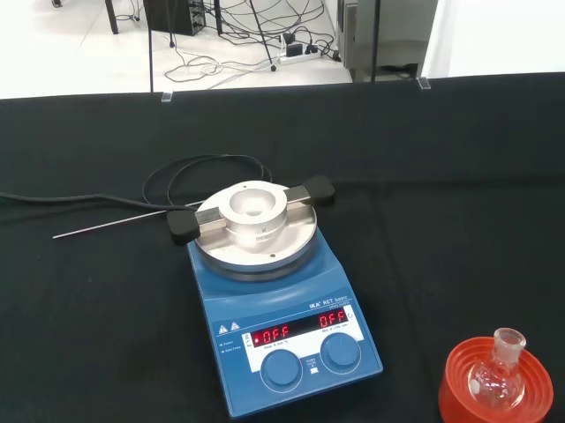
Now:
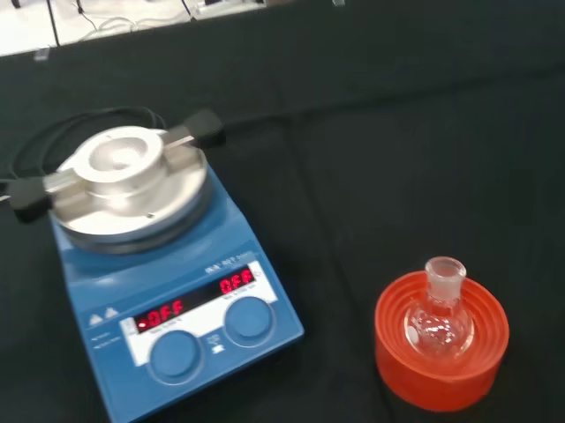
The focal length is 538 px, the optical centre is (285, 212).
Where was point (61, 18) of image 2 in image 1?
[154, 49]
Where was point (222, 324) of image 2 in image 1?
[318, 351]
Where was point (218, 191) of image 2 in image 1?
[321, 242]
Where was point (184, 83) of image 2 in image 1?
[288, 141]
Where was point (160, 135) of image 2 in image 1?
[285, 191]
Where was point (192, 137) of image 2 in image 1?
[309, 197]
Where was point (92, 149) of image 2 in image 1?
[231, 194]
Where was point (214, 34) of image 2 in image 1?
[314, 102]
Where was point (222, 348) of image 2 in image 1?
[317, 370]
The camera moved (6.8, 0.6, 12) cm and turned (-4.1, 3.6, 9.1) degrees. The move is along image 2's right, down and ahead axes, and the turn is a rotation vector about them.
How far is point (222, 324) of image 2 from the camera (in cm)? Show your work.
Match in image 1: (318, 351)
Lens distortion: small
With the camera's turn undone = (318, 351) rotated by (4.1, -3.6, -9.1) degrees = (302, 306)
Shift in x = 302 − 222 = 80 px
Pixels from centre = 302 − 285 = 17 px
Depth = (focal length × move right − pixels from centre × move ahead) / shift = (538 × 6.8 − 17 × 12) / 80 = (3658.4 − 204) / 80 = 3454.4 / 80 = 43.2 cm
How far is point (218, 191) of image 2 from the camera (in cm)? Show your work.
Match in image 1: (321, 242)
Lens distortion: small
With the camera's turn undone = (321, 242) rotated by (4.1, -3.6, -9.1) degrees = (288, 200)
Shift in x = 288 − 218 = 70 px
Pixels from centre = 288 − 285 = 3 px
Depth = (focal length × move right − pixels from centre × move ahead) / shift = (538 × 6.8 − 3 × 12) / 70 = (3658.4 − 36) / 70 = 3622.4 / 70 = 51.7 cm
